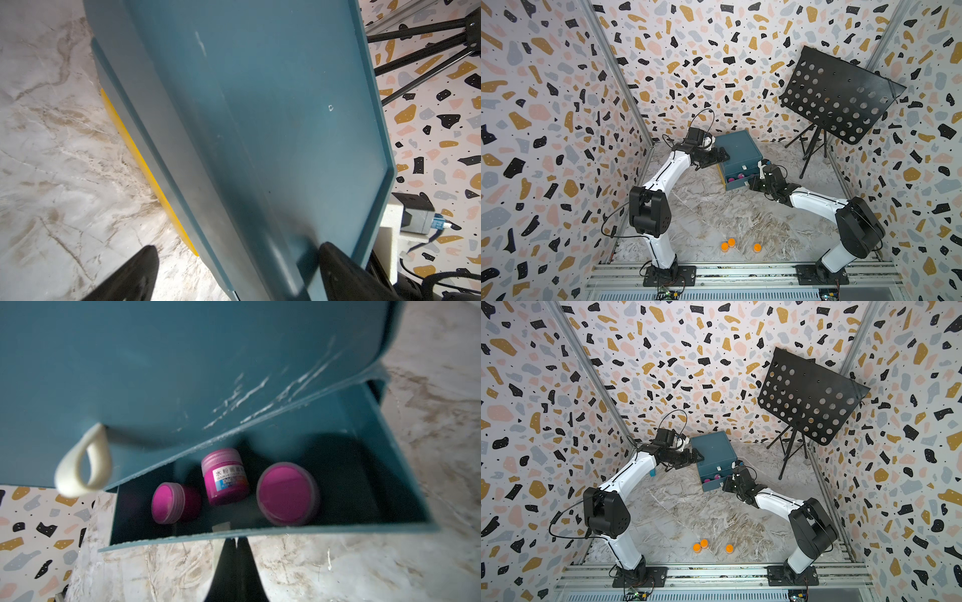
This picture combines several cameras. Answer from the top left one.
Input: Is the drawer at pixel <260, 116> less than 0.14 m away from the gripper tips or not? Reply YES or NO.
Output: YES
